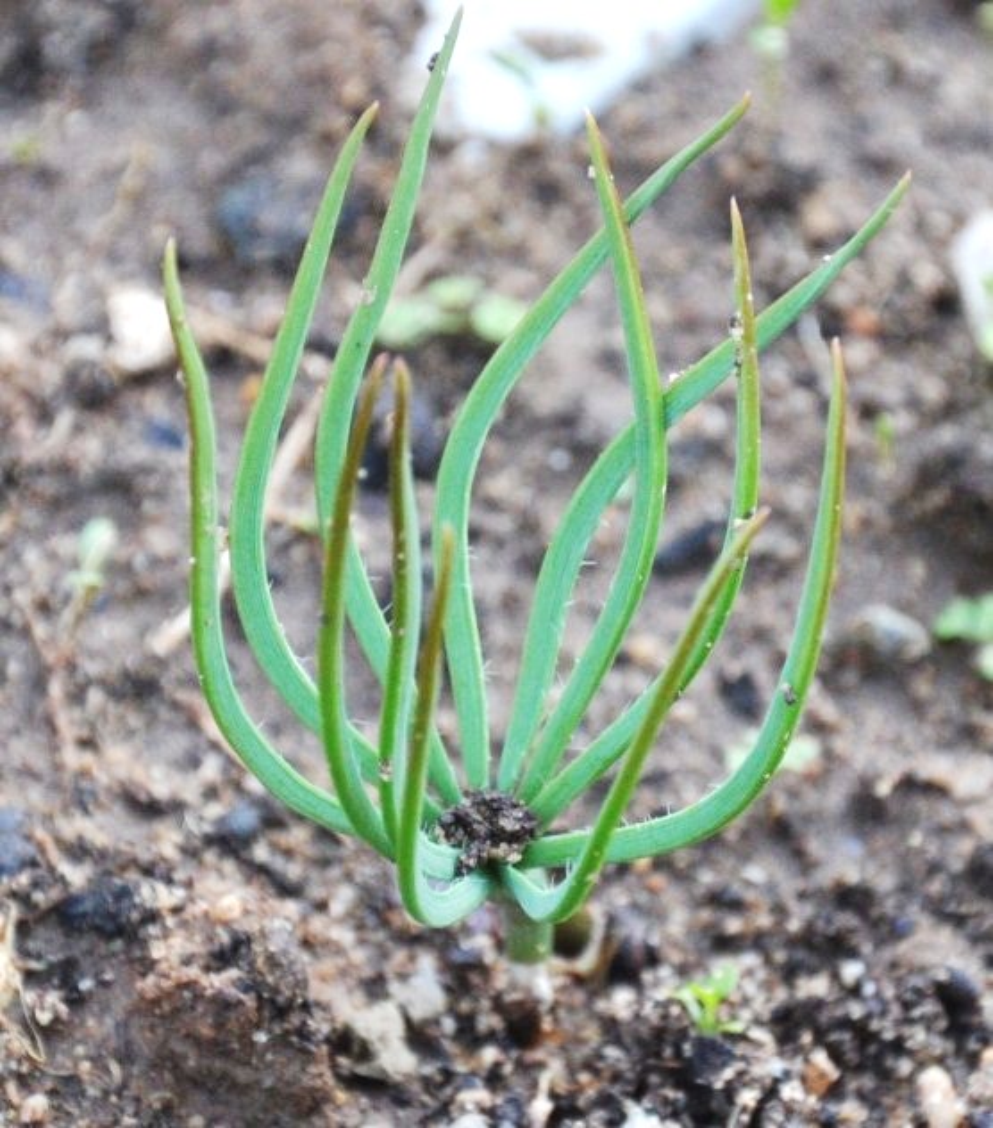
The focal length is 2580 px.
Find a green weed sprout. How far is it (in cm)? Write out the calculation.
Pixel: (408, 646)
Opposite edges: (443, 925), (458, 18)
Size in the image = sqrt((458 - 443)^2 + (925 - 18)^2) = 907 px
Real size ≈ 4.4 cm
Distance from the camera = focal length * real size / size in the image = 2580 * 4.4 / 907 = 12.5 cm
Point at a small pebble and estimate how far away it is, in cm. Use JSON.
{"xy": [418, 441], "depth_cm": 16.4}
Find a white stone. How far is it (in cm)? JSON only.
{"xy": [138, 331], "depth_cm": 16.8}
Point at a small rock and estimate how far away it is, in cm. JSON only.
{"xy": [272, 216], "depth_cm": 17.4}
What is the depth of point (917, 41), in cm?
19.2
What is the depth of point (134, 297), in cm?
17.0
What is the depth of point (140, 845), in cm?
14.2
